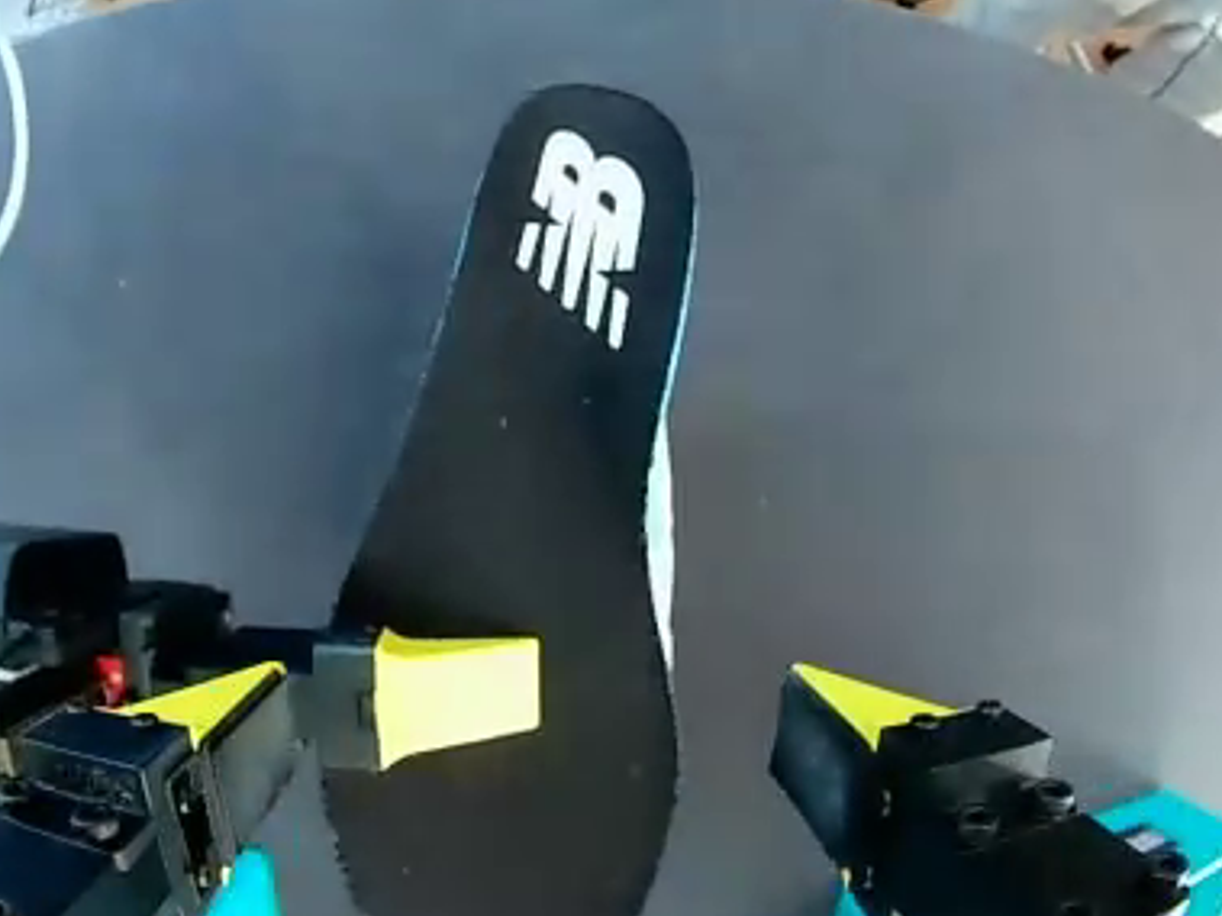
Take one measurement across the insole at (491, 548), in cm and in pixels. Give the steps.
Physical size ≈ 6.5 cm
Edges: (363, 544), (646, 553)
Size in pixels = sqrt((646 - 363)^2 + (553 - 544)^2) = 283 px
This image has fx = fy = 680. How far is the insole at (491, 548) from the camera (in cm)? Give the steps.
Distance from the camera = focal length * physical size / size in pixels = 680 * 6.5 / 283 = 15.6 cm
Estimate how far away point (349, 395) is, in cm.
39.9
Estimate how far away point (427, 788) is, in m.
0.145
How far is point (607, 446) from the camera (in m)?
0.157
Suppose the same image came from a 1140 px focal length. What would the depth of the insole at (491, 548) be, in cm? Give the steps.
Distance from the camera = focal length * physical size / size in pixels = 1140 * 6.5 / 283 = 26.2 cm
